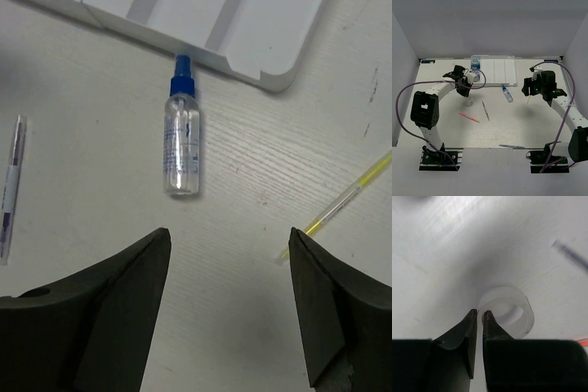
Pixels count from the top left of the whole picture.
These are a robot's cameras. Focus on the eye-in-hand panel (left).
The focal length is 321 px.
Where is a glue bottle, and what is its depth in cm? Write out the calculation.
Location: (182, 151)
Edges: (181, 55), (181, 194)
Span in the image = 194 − 55 = 139 px
Physical span ≈ 12.8 cm
Distance = focal length × physical span / span in the image = 321 × 12.8 / 139 = 29.6 cm
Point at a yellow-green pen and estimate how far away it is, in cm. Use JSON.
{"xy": [349, 196], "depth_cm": 28.9}
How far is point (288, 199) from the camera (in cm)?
29.5
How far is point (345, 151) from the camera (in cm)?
29.3
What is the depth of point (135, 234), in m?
0.309
